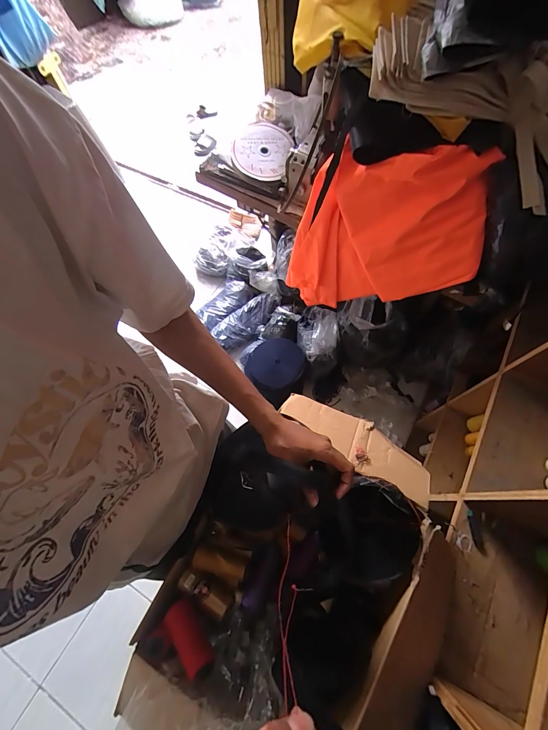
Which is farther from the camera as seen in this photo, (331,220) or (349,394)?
(349,394)

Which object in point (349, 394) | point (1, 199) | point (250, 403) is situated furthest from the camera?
point (349, 394)

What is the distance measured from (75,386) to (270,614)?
0.601 meters

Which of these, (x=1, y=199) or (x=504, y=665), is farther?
(x=504, y=665)

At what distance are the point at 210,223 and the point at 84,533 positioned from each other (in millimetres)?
1602

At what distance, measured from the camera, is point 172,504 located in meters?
0.501

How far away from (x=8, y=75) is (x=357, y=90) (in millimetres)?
782

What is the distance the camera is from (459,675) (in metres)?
0.611

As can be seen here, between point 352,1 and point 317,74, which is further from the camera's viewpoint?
point 317,74

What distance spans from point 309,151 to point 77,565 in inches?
37.92

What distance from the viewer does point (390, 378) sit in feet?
4.865

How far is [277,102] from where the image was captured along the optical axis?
1023 millimetres

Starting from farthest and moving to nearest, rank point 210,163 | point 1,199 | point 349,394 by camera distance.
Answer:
point 349,394 > point 210,163 > point 1,199

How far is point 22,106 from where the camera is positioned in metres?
0.199

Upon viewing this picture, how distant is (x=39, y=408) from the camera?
235 mm

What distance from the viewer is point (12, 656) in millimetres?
1180

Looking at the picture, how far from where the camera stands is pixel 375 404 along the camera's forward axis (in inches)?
55.69

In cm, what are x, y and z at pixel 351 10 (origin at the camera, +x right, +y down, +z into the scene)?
(15.6, -71.3, 66.6)

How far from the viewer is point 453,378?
1.226m

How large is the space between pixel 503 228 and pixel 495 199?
6.9 centimetres

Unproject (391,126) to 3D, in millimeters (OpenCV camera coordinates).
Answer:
(252, -511, 707)

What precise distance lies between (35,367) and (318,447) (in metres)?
0.341

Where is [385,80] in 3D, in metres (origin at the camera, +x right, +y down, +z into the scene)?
(0.217, -0.555, 0.645)
